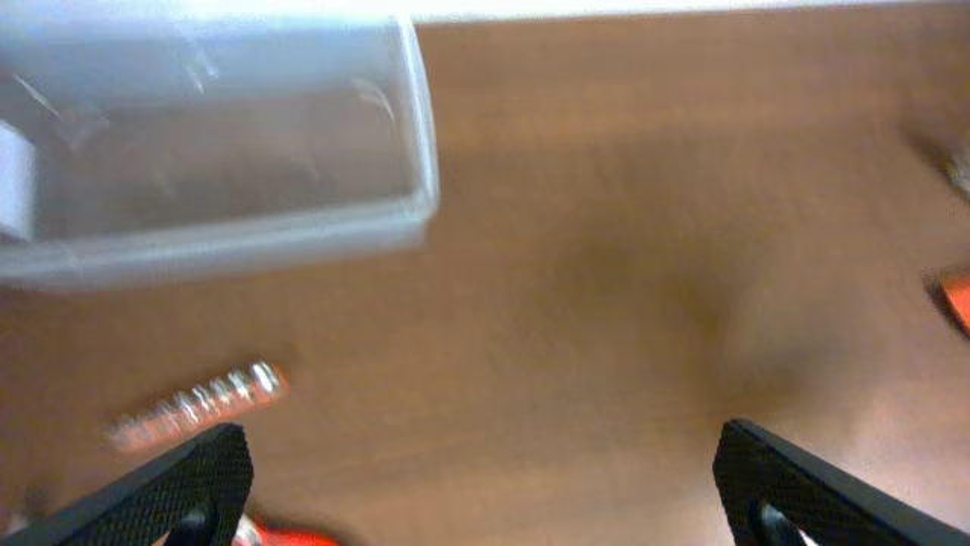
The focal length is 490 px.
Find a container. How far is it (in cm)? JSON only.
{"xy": [223, 122], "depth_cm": 43.2}
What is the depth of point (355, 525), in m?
0.36
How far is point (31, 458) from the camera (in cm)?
35.1
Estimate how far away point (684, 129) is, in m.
0.48
